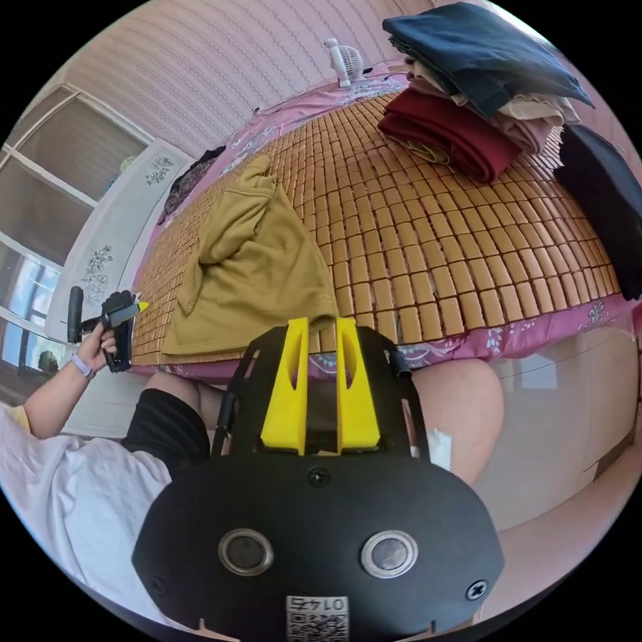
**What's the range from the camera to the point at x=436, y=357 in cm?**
21.4

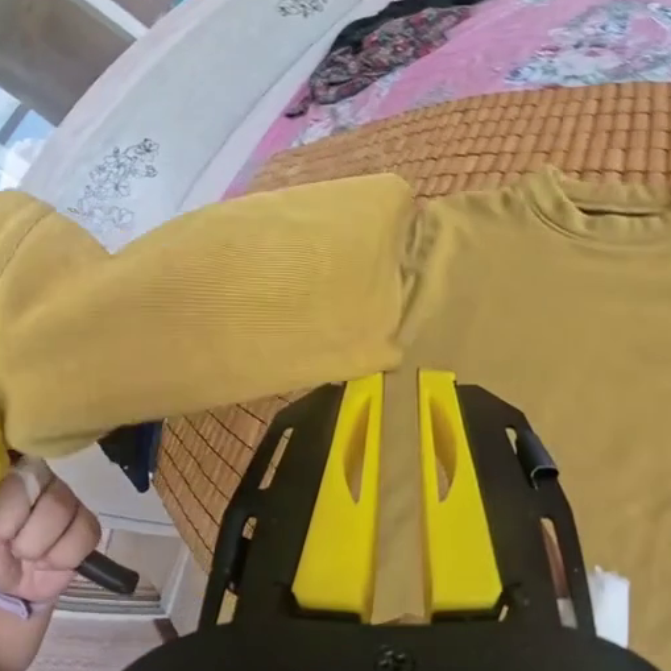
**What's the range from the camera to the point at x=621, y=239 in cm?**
25.9

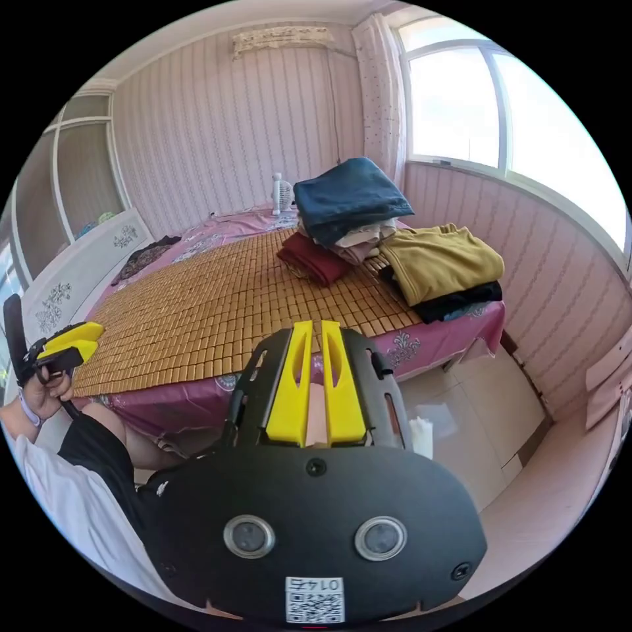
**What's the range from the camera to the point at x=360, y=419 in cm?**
6.2

